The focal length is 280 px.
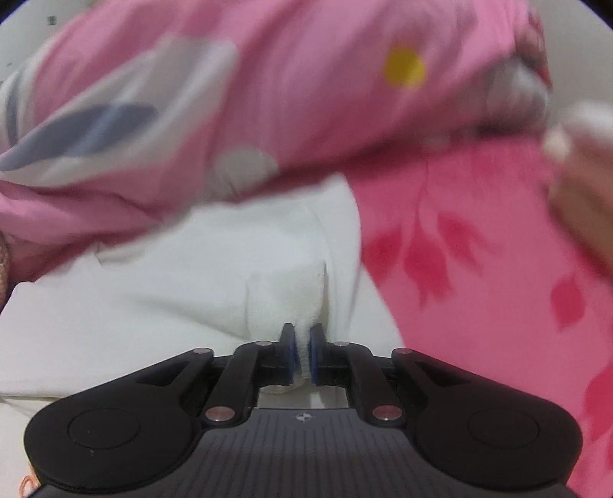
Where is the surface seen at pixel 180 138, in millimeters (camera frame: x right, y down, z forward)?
(-118, -117, 236)

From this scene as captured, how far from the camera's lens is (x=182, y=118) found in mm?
222

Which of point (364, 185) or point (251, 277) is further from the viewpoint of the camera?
point (364, 185)

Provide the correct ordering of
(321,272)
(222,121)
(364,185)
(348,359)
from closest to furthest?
(348,359)
(321,272)
(222,121)
(364,185)

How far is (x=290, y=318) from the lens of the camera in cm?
15.0

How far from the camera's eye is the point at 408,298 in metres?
0.185

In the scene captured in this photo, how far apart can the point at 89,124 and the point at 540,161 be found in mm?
566

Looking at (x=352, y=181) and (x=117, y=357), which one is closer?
(x=117, y=357)

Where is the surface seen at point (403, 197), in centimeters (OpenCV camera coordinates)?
(9.8, -6.4, 27.0)

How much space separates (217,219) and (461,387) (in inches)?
9.64

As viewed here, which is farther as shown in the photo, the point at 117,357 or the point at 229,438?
the point at 117,357

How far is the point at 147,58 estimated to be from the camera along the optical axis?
18.8 cm

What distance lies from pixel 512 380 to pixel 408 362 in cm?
10.3

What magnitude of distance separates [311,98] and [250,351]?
0.224 metres

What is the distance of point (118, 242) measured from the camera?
30.1 centimetres

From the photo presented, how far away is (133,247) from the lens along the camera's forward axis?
0.910 feet

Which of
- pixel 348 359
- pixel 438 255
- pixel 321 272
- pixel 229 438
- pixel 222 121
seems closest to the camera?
pixel 229 438

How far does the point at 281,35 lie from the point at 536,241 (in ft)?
0.979

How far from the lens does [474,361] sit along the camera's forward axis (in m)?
0.139

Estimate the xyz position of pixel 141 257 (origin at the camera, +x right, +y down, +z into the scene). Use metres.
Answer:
(-0.157, -0.004, 0.244)

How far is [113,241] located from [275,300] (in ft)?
0.893

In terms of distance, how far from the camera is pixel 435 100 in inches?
10.47

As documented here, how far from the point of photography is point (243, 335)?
0.506ft
